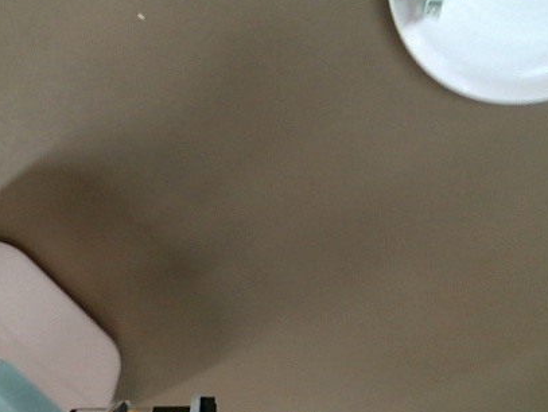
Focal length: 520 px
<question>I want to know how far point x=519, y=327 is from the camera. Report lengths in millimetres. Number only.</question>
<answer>472</answer>
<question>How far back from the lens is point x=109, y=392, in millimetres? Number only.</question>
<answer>449</answer>
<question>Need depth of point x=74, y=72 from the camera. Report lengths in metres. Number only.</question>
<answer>0.383</answer>
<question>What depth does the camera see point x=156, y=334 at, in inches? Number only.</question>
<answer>19.4</answer>
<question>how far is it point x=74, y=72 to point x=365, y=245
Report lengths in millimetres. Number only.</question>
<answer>267</answer>
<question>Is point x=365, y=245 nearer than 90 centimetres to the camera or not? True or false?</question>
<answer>true</answer>
